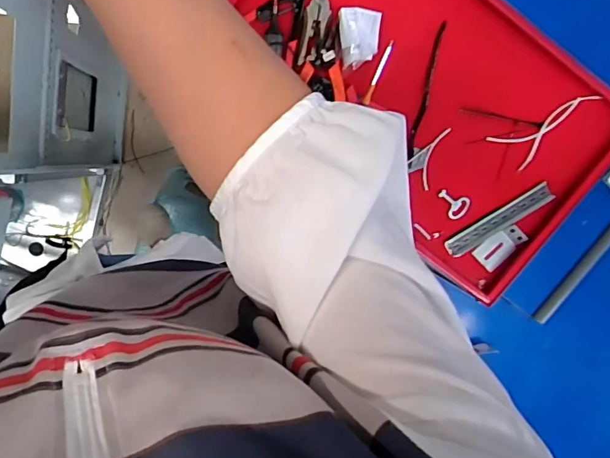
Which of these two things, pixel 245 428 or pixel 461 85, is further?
pixel 461 85

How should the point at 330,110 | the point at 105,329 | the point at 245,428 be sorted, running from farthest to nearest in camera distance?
1. the point at 330,110
2. the point at 105,329
3. the point at 245,428

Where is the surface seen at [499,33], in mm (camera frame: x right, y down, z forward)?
(331, -337, 897)

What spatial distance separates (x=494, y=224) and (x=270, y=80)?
2.629 ft

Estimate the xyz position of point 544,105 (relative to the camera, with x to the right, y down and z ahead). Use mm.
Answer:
(399, -207, 881)

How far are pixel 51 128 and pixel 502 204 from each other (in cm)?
98.1

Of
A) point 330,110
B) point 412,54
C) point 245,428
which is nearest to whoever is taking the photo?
point 245,428

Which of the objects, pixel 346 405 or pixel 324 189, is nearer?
pixel 346 405

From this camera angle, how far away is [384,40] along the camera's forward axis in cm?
84.3

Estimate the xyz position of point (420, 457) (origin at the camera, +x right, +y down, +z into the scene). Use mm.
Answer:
(42, 85, 183)

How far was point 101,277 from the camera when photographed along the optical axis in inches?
14.30

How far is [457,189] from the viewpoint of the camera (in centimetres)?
92.6

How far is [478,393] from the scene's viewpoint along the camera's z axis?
215mm

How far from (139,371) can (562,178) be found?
866 millimetres

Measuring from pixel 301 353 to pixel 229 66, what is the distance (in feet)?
0.473

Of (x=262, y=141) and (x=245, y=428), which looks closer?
(x=245, y=428)

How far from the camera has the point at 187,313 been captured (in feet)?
1.099

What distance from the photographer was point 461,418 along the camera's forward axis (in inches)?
7.97

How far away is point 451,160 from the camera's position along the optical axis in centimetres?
90.3

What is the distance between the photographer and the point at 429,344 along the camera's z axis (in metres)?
0.226

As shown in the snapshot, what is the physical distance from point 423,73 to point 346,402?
0.770 meters

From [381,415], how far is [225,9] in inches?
7.65

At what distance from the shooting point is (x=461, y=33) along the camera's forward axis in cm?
87.8
